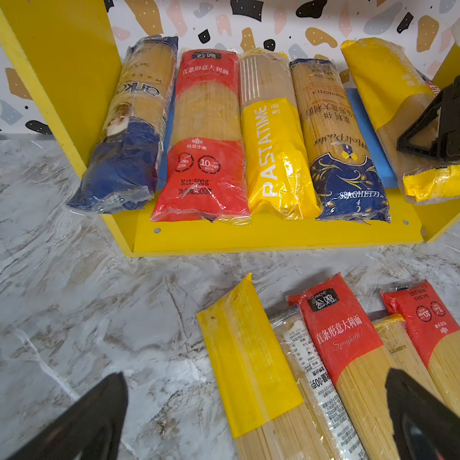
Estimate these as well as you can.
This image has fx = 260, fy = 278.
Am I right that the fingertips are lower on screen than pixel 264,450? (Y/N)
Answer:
N
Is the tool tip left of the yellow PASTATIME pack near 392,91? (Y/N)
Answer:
Y
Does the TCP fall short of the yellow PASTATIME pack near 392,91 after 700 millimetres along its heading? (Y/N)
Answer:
N
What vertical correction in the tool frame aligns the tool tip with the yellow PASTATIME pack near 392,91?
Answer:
102 millimetres up
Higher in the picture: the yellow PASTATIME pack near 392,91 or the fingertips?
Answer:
the yellow PASTATIME pack near 392,91
